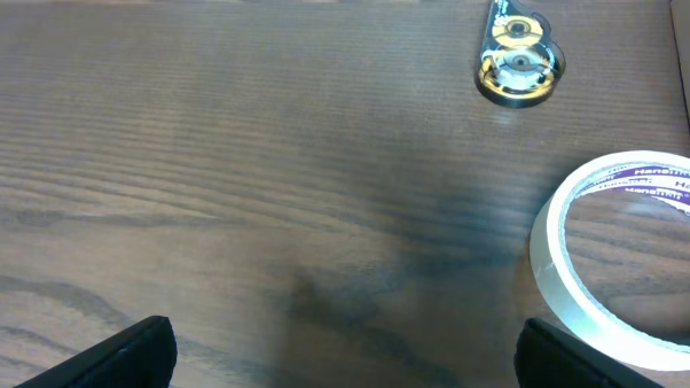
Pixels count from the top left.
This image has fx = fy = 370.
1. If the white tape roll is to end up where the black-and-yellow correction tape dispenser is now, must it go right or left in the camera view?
left
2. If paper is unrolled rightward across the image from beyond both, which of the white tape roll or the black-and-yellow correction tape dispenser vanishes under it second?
the white tape roll
